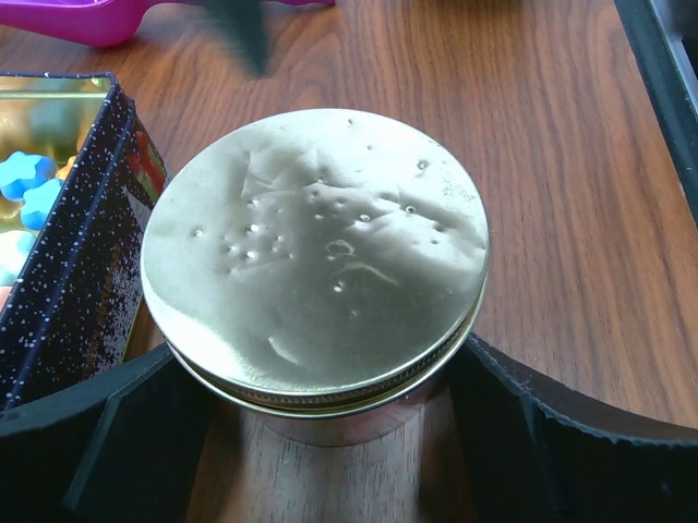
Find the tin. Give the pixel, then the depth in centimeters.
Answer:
[82,272], 13.0 centimeters

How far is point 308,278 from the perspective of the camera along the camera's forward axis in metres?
0.09

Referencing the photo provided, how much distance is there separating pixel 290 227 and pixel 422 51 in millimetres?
191

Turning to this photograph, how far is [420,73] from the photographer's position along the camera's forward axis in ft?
0.76

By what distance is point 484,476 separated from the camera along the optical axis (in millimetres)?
108

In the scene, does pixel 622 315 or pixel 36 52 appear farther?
pixel 36 52

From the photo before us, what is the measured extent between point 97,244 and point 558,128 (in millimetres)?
207

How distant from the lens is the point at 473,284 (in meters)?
0.09

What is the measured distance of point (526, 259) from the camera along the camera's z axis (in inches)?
6.72

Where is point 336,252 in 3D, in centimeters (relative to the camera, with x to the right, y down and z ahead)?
(-0.4, -0.3, 9.5)

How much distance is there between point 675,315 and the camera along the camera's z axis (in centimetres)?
15.7

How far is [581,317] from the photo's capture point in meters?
0.16

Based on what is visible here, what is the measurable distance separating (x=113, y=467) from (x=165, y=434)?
0.91 inches

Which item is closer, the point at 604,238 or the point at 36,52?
the point at 604,238

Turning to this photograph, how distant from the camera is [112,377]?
0.09m

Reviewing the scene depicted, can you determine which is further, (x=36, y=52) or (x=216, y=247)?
(x=36, y=52)

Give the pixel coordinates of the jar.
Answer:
(350, 424)

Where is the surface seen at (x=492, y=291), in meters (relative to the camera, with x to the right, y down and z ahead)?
(0.053, 0.010, 0.164)

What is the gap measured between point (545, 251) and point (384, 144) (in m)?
0.10
